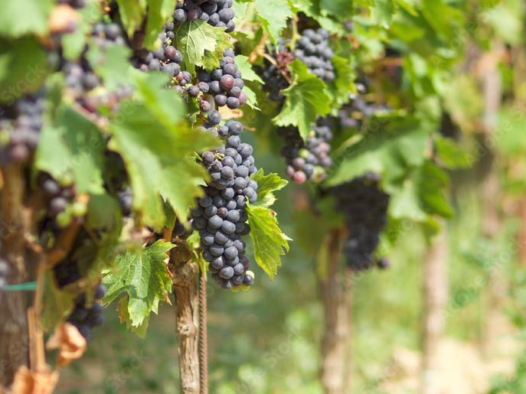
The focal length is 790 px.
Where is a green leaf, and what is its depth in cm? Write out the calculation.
Pixel: (155, 153)
Opposite edges: (138, 72), (163, 223)
Apparent size = √((163 - 138)² + (223 - 72)²) = 153 px
Actual size ≈ 13.5 cm
Depth = focal length × actual size / apparent size = 790 × 13.5 / 153 = 69.7 cm
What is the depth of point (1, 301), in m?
0.701
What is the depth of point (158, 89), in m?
0.689
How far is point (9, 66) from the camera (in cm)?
62.7
